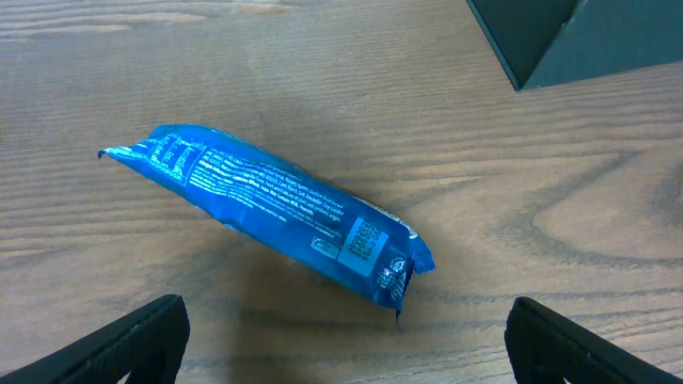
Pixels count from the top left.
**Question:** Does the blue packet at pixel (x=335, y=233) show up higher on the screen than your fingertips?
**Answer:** Yes

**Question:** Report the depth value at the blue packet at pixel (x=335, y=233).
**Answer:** Approx. 165 mm

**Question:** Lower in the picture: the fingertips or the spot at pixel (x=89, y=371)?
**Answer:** The spot at pixel (x=89, y=371)

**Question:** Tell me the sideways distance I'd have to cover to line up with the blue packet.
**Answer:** Left by 3 mm

